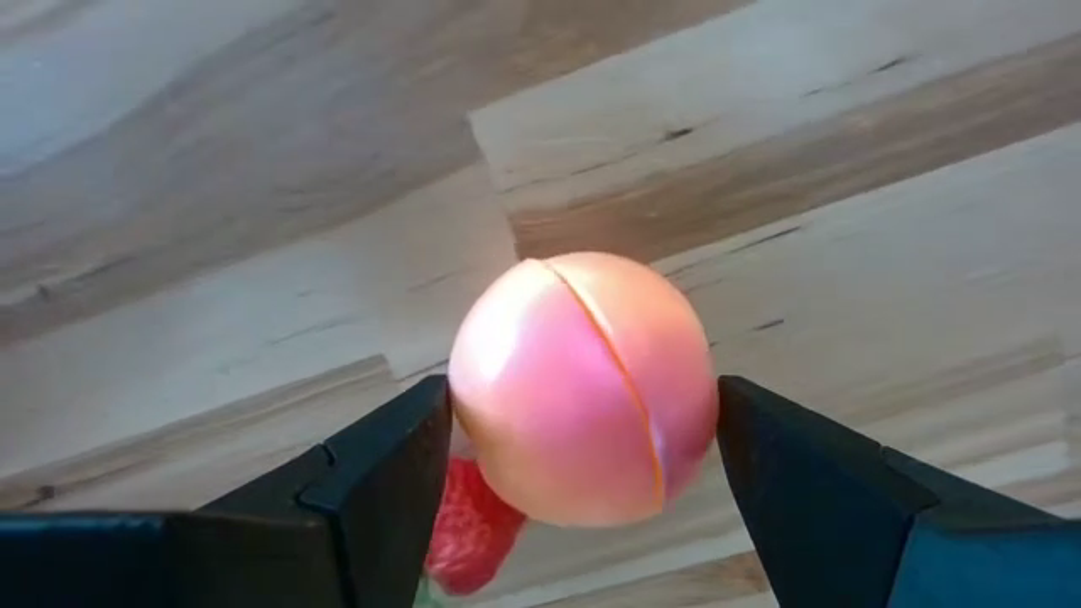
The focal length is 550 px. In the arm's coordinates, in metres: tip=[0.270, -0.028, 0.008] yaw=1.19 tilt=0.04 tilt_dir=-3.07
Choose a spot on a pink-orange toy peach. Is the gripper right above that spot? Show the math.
Pink-orange toy peach: at (581, 411)
Spot straight below the gripper: (595, 404)
Error right in the image ≈ -0.004 m
Error up in the image ≈ 0.007 m
Image right, in the arm's axes = (cos(yaw), sin(yaw)) = (cos(1.19), sin(1.19)) = (0.372, 0.928)
Image up, in the arm's axes = (-sin(yaw), cos(yaw)) = (-0.928, 0.372)
Move = error right × image right + error up × image up = -0.004 × (0.372, 0.928) + 0.007 × (-0.928, 0.372) = (-0.008, -0.001) m
New position = tip + move = (0.270, -0.028) + (-0.008, -0.001) = (0.262, -0.029) m
Distance to move = √((-0.008)² + (-0.001)²) = 0.008 m
Lined up (within 0.02 m)? 0.008 < 0.02, so yes
